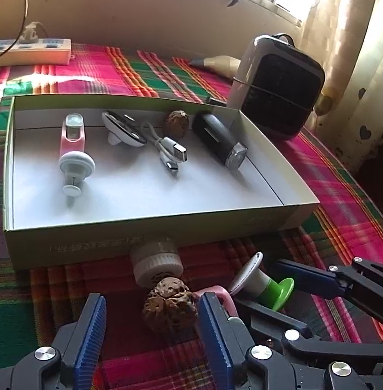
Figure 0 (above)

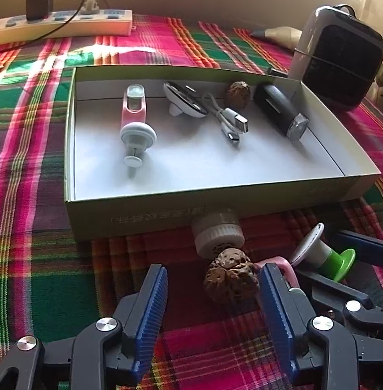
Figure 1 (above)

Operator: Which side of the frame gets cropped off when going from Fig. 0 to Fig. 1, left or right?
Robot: right
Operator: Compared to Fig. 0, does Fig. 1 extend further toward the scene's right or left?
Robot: left
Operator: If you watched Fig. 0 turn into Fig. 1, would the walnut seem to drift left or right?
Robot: right
